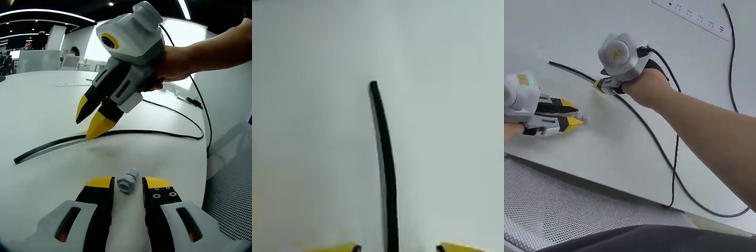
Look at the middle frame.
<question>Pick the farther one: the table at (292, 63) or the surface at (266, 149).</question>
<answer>the table at (292, 63)</answer>
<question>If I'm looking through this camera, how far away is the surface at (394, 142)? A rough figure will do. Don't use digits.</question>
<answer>eighteen centimetres</answer>
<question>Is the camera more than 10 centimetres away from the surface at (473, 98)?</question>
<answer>yes</answer>
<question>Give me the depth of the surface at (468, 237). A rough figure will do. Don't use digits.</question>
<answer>fourteen centimetres</answer>
